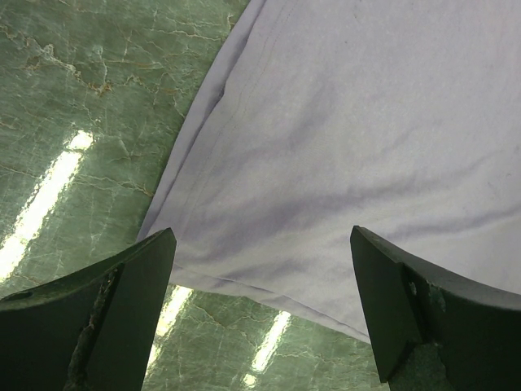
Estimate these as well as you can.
1. Test item: indicate whether the cloth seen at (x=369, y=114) is located left or right of the gripper.
(a) right
(b) left
a
2. How far does the cloth lie from the point of view of this shot?
(a) 55 cm
(b) 27 cm
b
